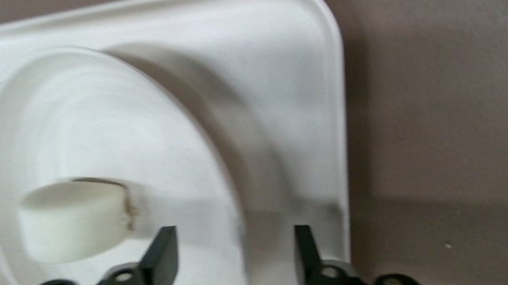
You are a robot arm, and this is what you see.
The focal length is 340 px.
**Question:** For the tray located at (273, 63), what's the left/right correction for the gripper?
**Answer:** Right: 0.018 m.

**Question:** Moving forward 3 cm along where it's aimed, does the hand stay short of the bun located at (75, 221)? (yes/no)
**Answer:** No.

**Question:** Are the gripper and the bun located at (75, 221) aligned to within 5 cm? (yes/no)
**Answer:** No.

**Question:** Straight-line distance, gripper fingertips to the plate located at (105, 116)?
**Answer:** Roughly 0.105 m.

